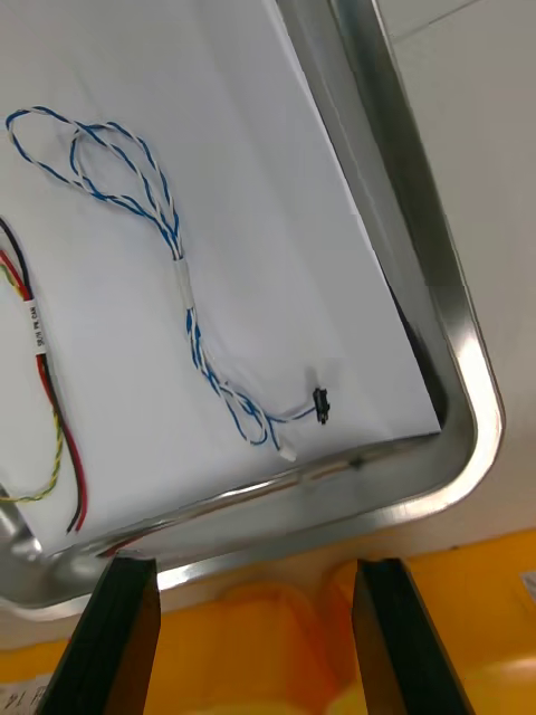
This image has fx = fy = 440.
Find the distance between point (63, 646) and the camera.
Answer: approximately 265 mm
Find the distance between point (276, 305) and the camera.
Answer: approximately 177 mm
Find the distance between point (460, 521) and the camera.
Answer: approximately 212 mm
Find the distance between point (377, 96) and the camera.
Answer: approximately 124 mm
